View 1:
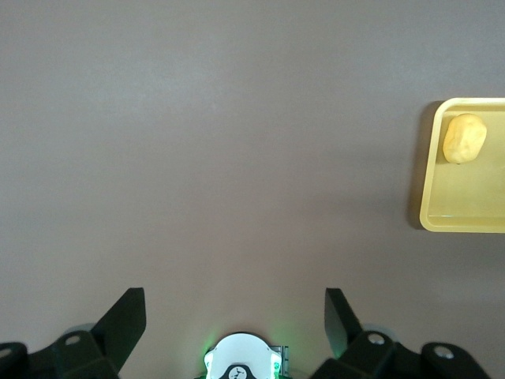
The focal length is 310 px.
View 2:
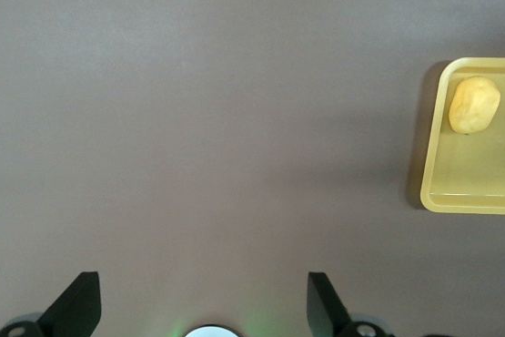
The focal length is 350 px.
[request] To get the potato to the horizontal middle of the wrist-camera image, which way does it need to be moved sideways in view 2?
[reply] Left
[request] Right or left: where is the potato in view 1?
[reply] Right
